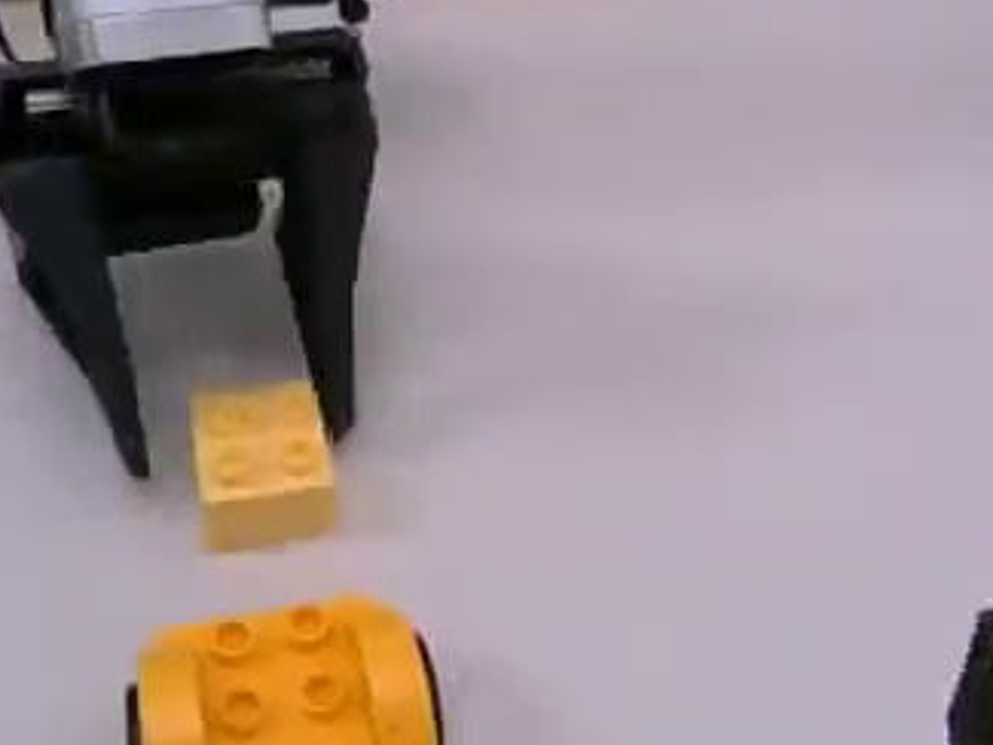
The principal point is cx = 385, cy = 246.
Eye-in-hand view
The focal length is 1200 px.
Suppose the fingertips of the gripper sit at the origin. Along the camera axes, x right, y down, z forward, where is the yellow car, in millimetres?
-21, 60, 138
